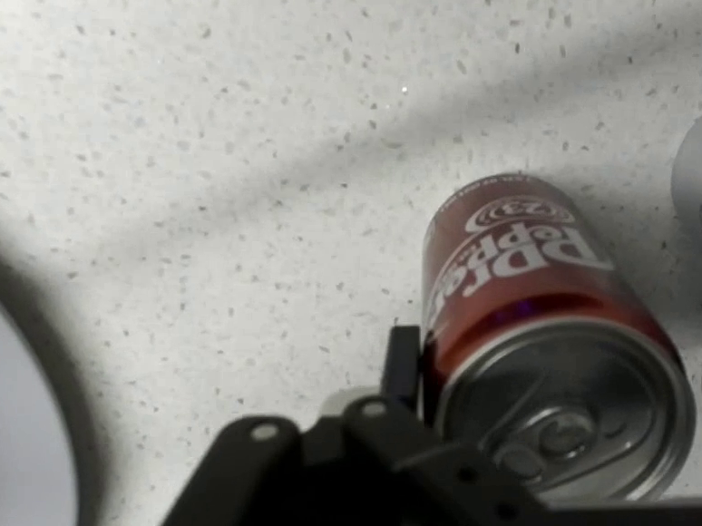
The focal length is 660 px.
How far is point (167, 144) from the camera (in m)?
0.21
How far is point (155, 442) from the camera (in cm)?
25.6
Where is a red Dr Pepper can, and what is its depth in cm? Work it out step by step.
Pixel: (557, 382)
Edge pixels: (427, 336), (667, 338)
Span in the image = sqrt((667 - 427)^2 + (338 - 336)^2) = 240 px
Actual span ≈ 5.1 cm
Distance from the camera = focal length * actual span / span in the image = 660 * 5.1 / 240 = 14.0 cm
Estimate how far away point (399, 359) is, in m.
0.14
